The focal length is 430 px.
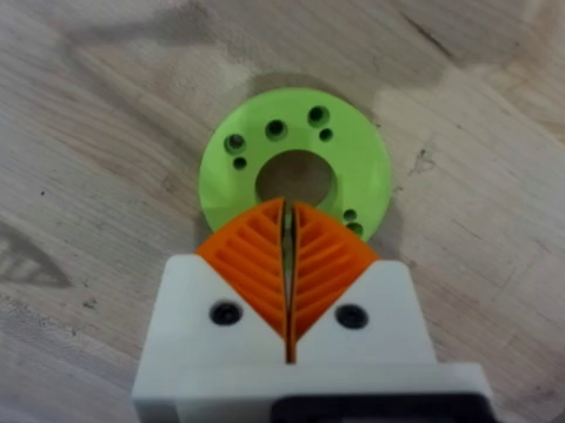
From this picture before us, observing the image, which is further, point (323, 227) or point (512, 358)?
point (512, 358)

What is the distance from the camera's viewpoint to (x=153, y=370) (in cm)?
10.8

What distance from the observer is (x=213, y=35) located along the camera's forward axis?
19.1 centimetres

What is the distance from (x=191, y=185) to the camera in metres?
0.213

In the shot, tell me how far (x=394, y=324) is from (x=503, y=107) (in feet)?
0.476

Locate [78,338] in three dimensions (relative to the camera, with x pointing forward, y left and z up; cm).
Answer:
(23.7, 11.3, -7.1)

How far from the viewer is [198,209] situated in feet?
0.712

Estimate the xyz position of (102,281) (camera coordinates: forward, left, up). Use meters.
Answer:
(0.226, 0.095, -0.037)

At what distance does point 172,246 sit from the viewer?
22.3 centimetres

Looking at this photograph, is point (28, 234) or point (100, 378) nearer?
point (28, 234)

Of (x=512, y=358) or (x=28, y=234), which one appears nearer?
(x=28, y=234)

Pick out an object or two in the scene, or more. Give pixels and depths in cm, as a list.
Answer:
- lime-green disc (293, 167): 21.1 cm

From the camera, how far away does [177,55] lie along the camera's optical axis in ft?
0.631

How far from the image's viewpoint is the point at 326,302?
5.21 inches

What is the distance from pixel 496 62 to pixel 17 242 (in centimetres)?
25.1

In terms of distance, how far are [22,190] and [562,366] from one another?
1.059 ft

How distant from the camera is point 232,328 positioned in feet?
0.390
